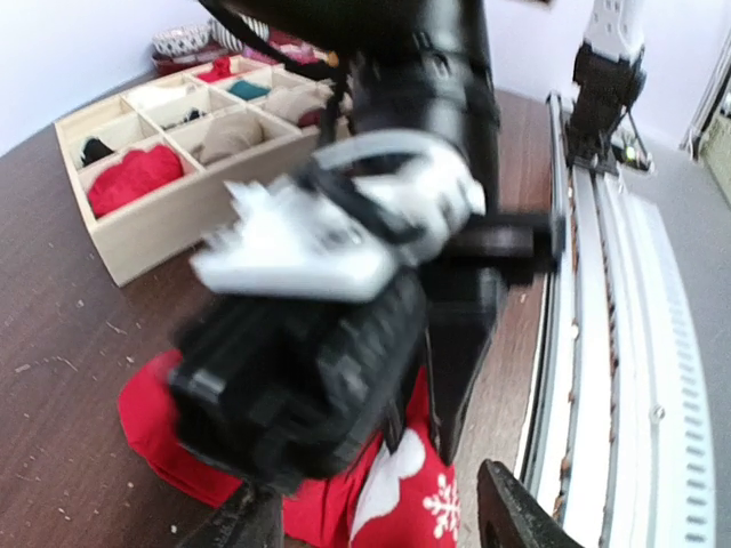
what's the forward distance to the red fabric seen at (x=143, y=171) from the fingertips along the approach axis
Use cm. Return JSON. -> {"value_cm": 18.2}
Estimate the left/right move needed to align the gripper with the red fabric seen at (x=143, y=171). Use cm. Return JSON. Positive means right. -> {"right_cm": -17.2}
